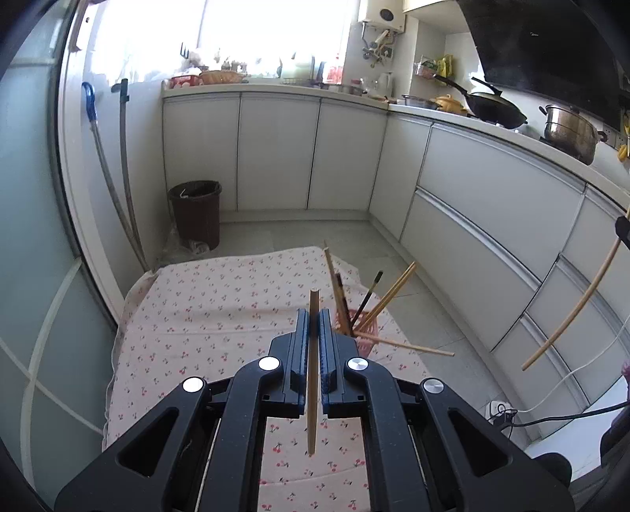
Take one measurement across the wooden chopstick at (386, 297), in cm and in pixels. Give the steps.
Actual size ≈ 15.1 cm
Edges: (358, 331), (416, 264)
Apparent size = √((416 − 358)² + (331 − 264)²) = 89 px
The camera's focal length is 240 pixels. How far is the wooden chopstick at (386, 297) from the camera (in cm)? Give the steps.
Distance = focal length × actual size ÷ apparent size = 240 × 15.1 ÷ 89 = 40.7 cm
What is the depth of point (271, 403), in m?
0.065
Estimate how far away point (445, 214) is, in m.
0.876
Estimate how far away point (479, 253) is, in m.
0.722
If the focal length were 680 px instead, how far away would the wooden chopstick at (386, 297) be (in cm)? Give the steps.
Distance = focal length × actual size ÷ apparent size = 680 × 15.1 ÷ 89 = 115.4 cm
